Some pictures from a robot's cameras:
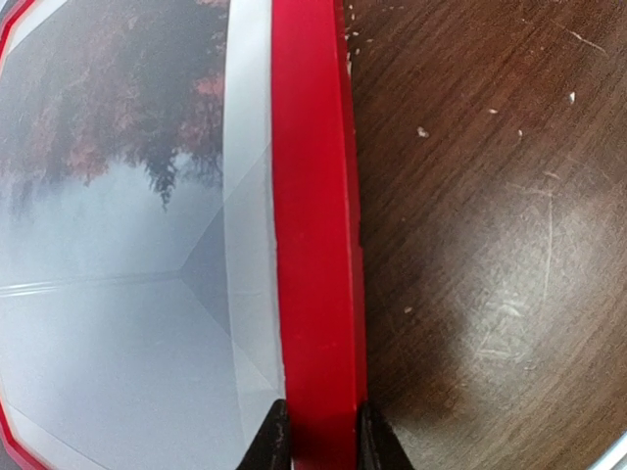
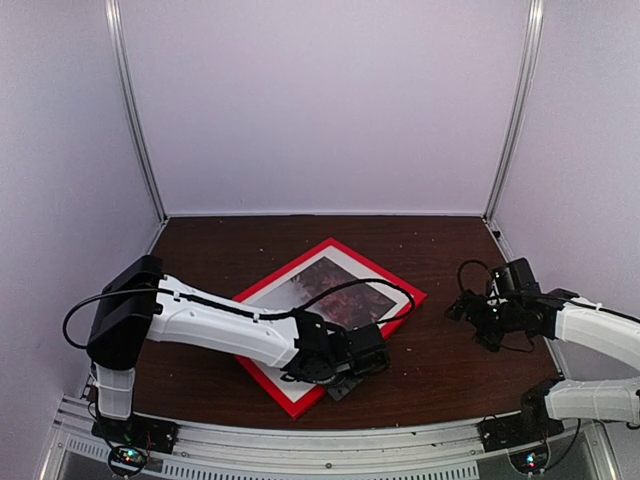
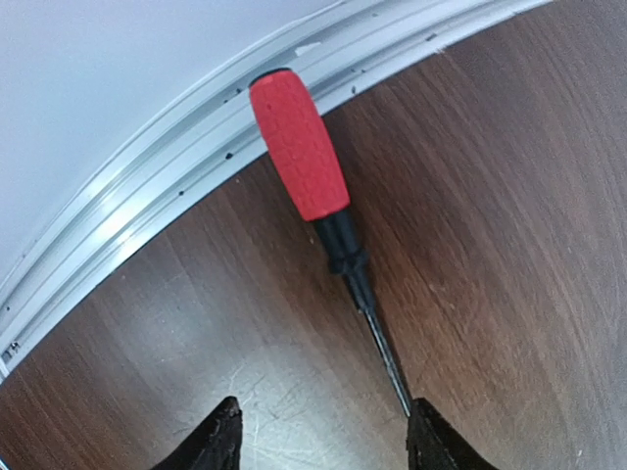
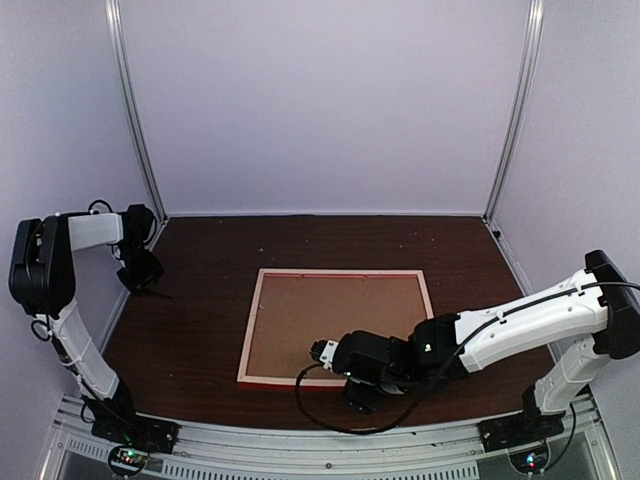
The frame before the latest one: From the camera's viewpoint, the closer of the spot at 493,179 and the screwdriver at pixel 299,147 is the screwdriver at pixel 299,147.
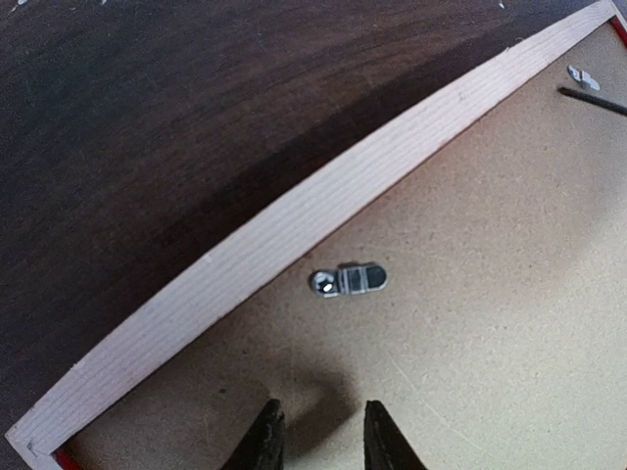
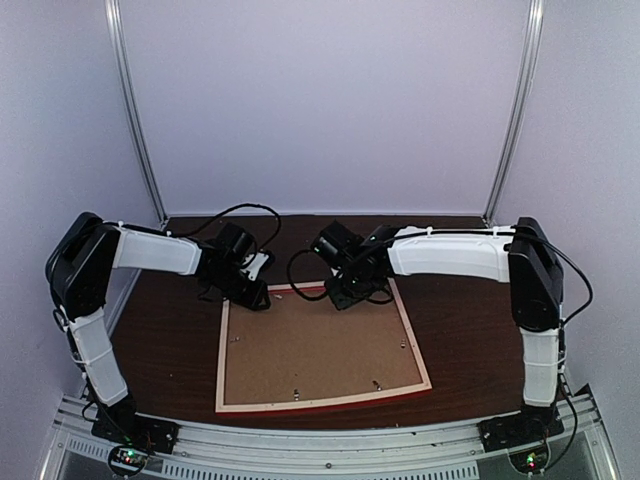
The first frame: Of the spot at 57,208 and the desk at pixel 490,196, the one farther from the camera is the spot at 57,208.
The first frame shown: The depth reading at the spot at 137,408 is 0.125 meters.
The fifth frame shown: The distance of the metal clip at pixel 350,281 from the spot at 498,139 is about 0.083 meters.
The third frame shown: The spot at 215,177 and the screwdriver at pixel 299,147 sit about 0.042 meters from each other.
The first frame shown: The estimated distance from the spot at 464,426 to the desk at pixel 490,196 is 0.085 meters.
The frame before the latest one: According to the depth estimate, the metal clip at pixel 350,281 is 0.100 meters from the camera.
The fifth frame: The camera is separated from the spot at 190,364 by 0.091 meters.
